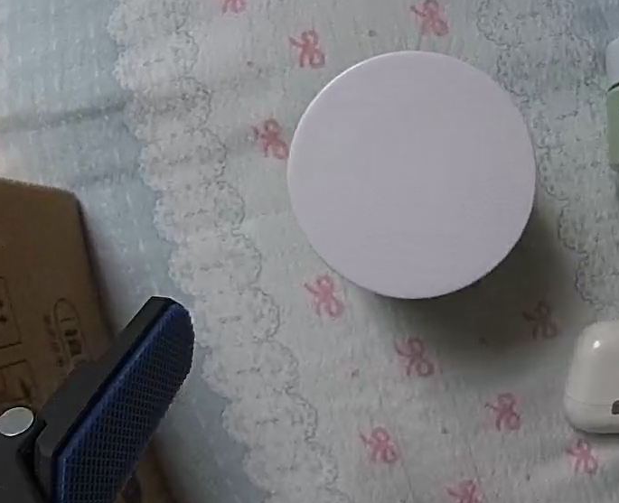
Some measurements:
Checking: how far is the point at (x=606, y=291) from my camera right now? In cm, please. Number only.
18.9
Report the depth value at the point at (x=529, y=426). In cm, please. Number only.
19.3
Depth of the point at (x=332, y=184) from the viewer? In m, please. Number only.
0.152
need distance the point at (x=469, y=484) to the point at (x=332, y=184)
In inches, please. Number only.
5.1
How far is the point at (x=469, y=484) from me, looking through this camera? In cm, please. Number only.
19.7
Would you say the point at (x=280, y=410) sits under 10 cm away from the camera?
Nope.
